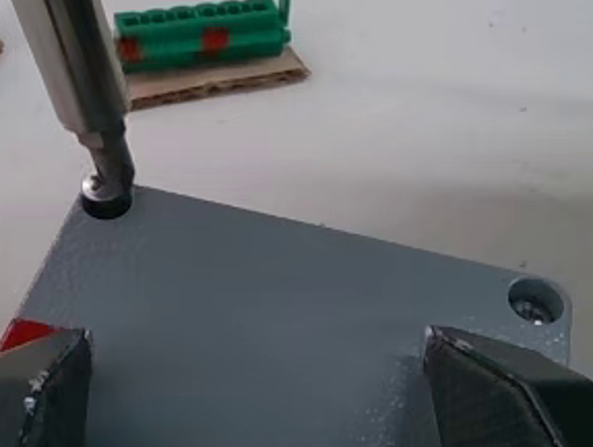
Input: Depth to the flat grey lid located at x=284, y=419, please. In cm, please. Format: JSON
Output: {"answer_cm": 9.6}
Input: Depth to point x=246, y=263, please. In cm, please. Format: JSON
Output: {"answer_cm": 10.9}
Input: Depth to point x=209, y=280, please. In cm, please. Format: JSON
Output: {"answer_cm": 10.5}
Input: Depth to point x=60, y=98, please. In cm, please. Format: JSON
Output: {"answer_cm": 9.8}
Input: Depth to point x=257, y=294, please. In cm, please. Format: JSON
Output: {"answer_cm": 10.5}
Input: Depth to point x=220, y=85, please. In cm, please. Format: JSON
Output: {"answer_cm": 22.1}
